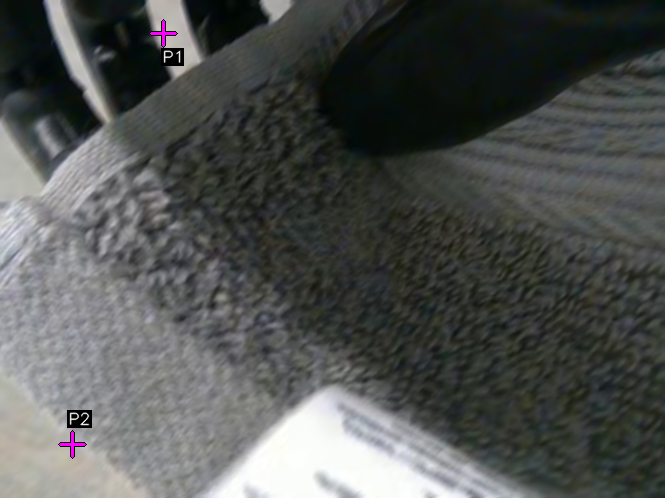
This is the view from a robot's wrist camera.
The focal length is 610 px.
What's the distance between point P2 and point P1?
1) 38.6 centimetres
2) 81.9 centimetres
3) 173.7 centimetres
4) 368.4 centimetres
1
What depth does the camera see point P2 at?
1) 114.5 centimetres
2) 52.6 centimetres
2
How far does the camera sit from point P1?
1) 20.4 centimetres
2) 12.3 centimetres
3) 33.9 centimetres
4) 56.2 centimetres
4
